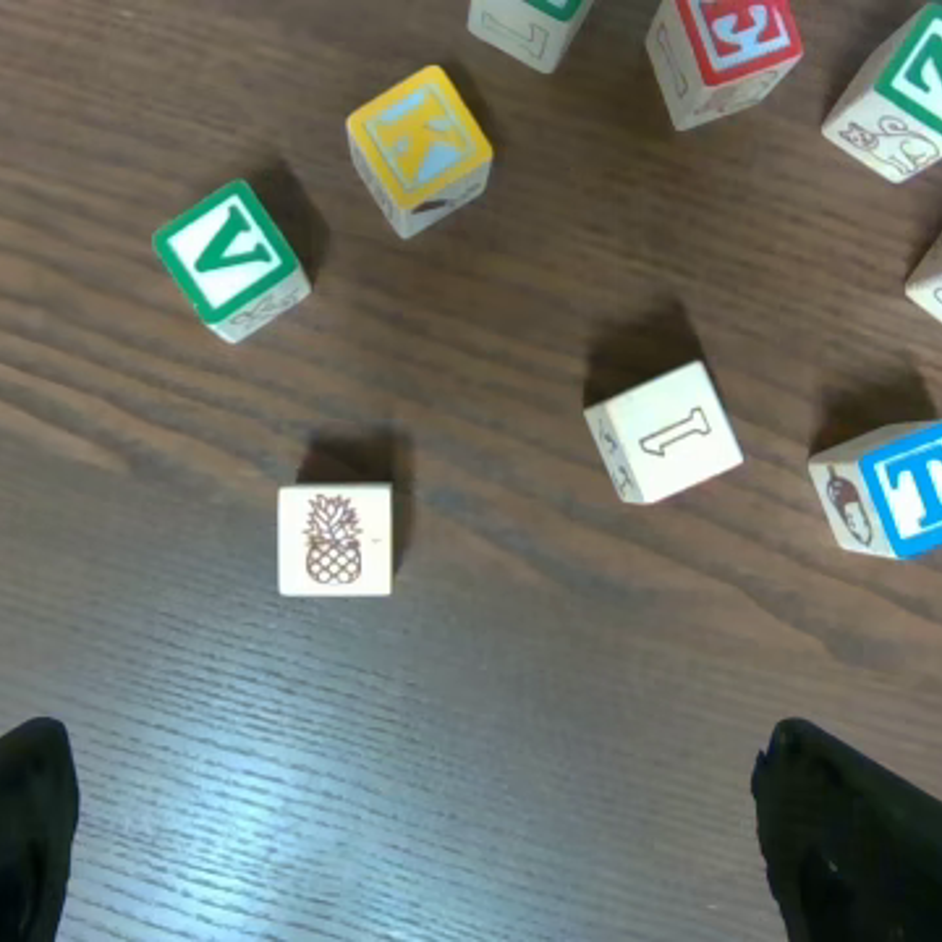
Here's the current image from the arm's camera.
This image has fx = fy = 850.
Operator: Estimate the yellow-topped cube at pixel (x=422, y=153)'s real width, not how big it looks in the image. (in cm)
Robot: about 3.3 centimeters
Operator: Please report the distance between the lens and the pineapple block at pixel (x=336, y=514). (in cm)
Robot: about 22.8 centimeters
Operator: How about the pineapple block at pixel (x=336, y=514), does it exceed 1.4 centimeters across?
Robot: yes
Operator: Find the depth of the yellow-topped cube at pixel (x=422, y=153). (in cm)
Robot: about 22.8 centimeters
